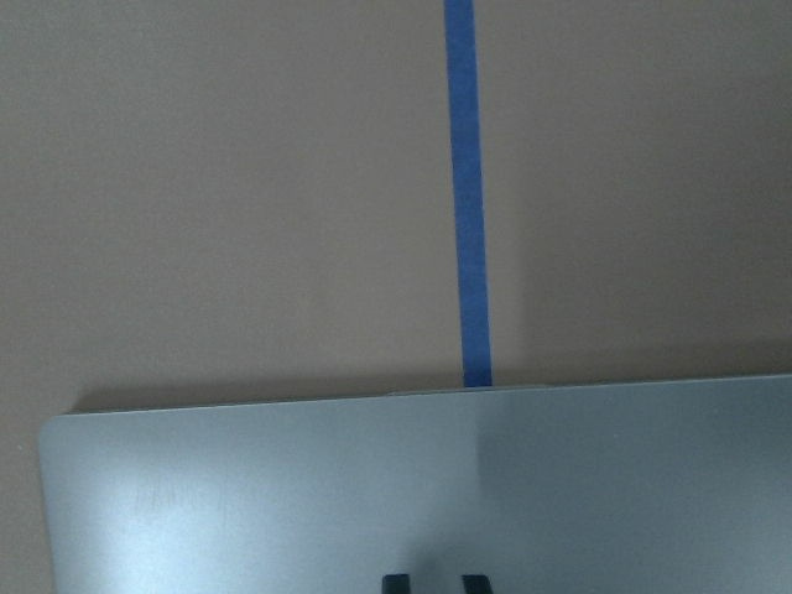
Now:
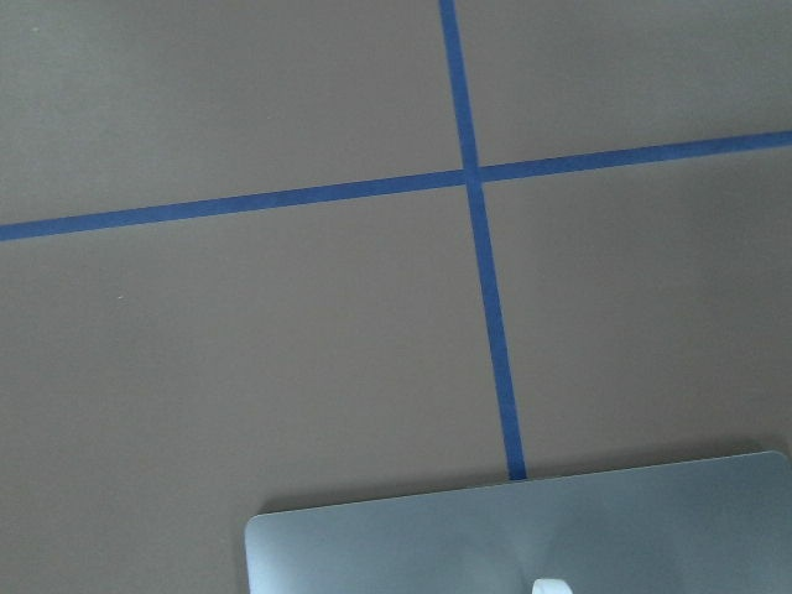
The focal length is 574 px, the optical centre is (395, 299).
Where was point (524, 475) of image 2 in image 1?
[487, 378]
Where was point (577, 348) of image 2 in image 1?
[596, 176]
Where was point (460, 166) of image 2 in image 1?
out of view
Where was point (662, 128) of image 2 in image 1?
out of view
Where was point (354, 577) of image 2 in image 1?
[205, 518]
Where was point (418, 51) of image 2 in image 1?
out of view
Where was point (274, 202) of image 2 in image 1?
out of view
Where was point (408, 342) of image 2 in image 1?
[311, 154]
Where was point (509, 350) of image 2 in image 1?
[479, 176]
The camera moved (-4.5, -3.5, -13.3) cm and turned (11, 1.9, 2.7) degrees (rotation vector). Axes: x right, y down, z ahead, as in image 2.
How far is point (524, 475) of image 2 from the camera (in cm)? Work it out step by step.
Same point in image 1: (487, 378)
Lens distortion: small
With the camera's turn undone = (487, 378) rotated by (-11, -1.9, -2.7) degrees = (478, 490)
Parallax in x = 478 - 524 = -46 px
Pixels from centre = 478 - 395 = 83 px
Depth = (focal length * move right - pixels from centre * move ahead) / parallax = (574 * (-4.5) - 83 * (-13.3)) / (-46) = (-2583 - (-1103.9)) / (-46) = -1479.1 / (-46) = 32.2 cm
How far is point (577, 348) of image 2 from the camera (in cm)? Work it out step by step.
Same point in image 1: (596, 176)
Lens distortion: small
With the camera's turn undone = (596, 176) rotated by (-11, -1.9, -2.7) degrees = (567, 280)
Parallax in y = 280 - 348 = -68 px
Pixels from centre = 280 - 299 = -19 px
Depth = (focal length * move down - pixels from centre * move ahead) / parallax = (574 * (-3.5) - (-19) * (-13.3)) / (-68) = (-2009 - 252.7) / (-68) = -2261.7 / (-68) = 33.3 cm
